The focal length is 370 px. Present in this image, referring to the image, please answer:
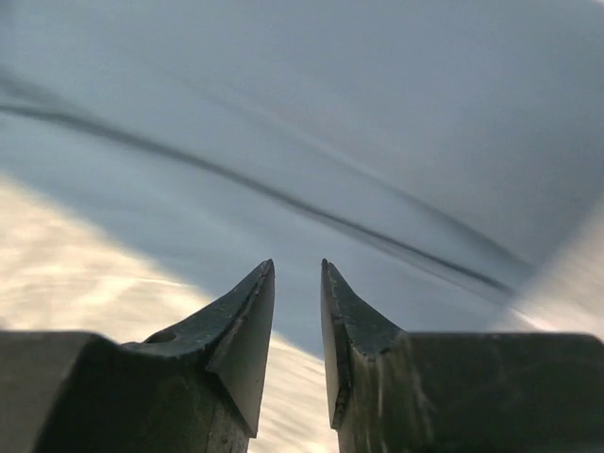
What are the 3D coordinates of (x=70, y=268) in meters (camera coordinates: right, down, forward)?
(-0.215, 0.039, 0.331)

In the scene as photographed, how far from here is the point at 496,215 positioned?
0.21 meters

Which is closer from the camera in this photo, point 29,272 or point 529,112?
point 529,112

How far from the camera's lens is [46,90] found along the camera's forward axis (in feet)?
0.89

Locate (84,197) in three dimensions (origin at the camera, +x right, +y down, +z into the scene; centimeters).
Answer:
(-18.1, -2.2, 29.6)

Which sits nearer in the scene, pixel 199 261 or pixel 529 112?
pixel 529 112

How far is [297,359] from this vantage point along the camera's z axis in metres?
0.29

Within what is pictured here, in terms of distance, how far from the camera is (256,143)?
238 millimetres

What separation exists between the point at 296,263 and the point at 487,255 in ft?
0.40

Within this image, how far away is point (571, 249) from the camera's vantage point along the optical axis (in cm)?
20.7

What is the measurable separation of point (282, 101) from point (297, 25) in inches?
1.65

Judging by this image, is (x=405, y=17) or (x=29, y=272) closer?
(x=405, y=17)

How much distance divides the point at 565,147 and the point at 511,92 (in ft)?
0.13

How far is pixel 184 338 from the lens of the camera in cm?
7.5

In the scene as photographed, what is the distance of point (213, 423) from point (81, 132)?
0.903 feet

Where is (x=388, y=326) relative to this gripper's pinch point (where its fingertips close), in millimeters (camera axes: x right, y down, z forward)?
(23, 5, -64)

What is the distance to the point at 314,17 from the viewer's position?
0.665 feet

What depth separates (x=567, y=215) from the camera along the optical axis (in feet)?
0.66

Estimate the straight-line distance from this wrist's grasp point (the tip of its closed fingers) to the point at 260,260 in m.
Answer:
0.12

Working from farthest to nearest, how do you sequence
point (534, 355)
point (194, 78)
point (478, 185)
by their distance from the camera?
point (194, 78) → point (478, 185) → point (534, 355)

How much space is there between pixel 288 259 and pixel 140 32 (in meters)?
0.18

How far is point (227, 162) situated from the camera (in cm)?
24.8

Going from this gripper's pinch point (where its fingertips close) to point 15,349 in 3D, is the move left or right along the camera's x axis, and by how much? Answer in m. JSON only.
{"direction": "left", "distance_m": 0.021}

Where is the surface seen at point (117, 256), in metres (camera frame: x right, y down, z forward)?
(-0.160, 0.026, 0.308)

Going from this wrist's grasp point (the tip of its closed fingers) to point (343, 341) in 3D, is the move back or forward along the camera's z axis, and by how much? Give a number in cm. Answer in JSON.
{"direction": "back", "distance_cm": 7.1}

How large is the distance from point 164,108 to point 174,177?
48 millimetres

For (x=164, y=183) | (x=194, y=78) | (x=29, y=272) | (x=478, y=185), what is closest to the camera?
(x=478, y=185)
